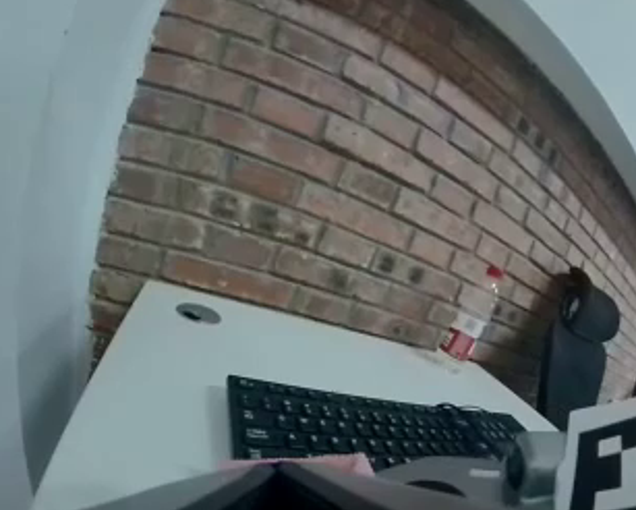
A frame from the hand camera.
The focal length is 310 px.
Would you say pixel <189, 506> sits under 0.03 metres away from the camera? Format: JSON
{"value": false}
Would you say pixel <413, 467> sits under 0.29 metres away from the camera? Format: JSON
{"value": true}
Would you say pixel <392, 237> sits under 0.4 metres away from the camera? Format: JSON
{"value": false}
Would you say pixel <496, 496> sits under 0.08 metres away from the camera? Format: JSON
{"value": false}
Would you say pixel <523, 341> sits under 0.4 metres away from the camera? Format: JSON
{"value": false}
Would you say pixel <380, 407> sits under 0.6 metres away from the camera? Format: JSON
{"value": true}
